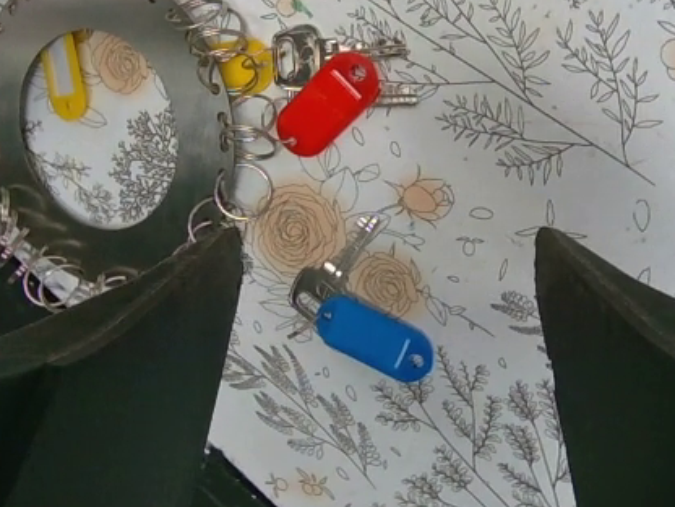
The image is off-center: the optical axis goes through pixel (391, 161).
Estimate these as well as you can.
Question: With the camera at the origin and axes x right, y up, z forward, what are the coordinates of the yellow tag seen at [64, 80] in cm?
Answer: (-14.5, 3.6, 28.0)

